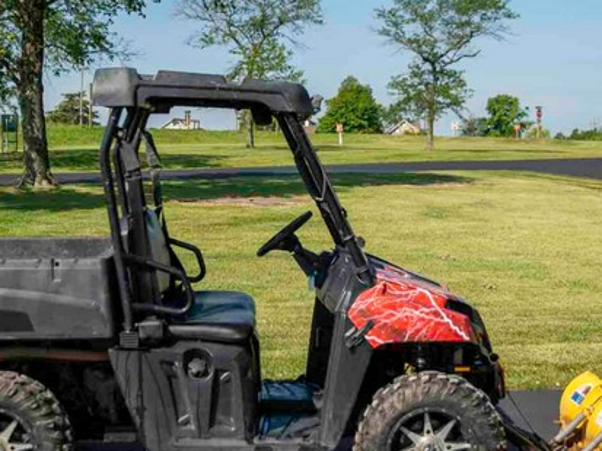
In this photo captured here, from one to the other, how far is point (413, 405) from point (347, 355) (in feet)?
1.40

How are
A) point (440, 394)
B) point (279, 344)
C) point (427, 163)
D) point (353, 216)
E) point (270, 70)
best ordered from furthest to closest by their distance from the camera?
point (270, 70) > point (427, 163) > point (353, 216) > point (279, 344) > point (440, 394)

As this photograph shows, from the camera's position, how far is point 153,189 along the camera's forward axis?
571 centimetres

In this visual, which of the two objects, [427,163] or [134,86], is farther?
[427,163]

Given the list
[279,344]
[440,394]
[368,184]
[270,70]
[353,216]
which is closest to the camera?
[440,394]

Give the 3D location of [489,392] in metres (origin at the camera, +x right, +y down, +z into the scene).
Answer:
(1.06, 0.95, 5.47)

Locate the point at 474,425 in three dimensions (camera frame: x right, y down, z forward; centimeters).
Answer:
(90, 104, 501)

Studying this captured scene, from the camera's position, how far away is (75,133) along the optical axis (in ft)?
208

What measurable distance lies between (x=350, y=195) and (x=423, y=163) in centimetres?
1799

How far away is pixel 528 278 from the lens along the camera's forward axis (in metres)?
13.7

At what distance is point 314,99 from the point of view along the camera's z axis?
17.1 ft

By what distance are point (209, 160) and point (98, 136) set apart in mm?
18655

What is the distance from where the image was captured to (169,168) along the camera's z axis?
3946 centimetres

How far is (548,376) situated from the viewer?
8.17 meters

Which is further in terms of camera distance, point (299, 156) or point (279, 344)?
point (279, 344)

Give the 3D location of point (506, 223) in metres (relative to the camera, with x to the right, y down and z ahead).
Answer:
(4.41, -0.05, 20.75)

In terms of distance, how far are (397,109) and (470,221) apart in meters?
40.8

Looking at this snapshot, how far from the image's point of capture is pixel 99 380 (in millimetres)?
5286

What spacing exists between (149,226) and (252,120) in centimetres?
83

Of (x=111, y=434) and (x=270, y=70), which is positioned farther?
(x=270, y=70)

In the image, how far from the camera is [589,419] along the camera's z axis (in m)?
5.59

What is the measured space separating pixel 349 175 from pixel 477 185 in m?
5.53

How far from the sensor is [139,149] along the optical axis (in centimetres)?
520
